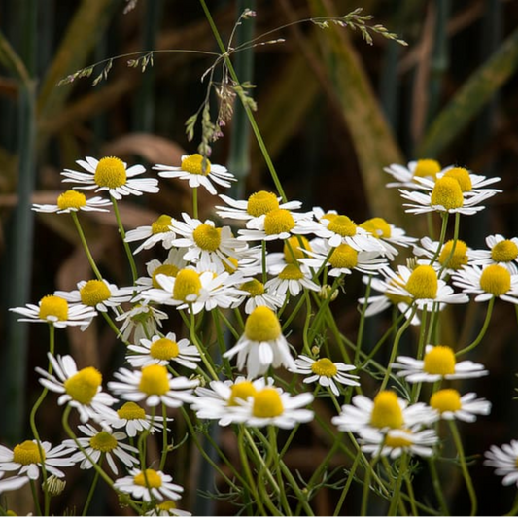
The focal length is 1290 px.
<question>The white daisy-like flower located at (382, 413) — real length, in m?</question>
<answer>0.020 metres</answer>
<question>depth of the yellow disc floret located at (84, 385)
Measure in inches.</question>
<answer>10.6 inches</answer>
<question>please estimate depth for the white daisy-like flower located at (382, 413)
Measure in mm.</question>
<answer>250 millimetres</answer>
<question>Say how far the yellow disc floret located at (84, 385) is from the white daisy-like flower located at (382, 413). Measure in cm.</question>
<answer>6.4 centimetres</answer>
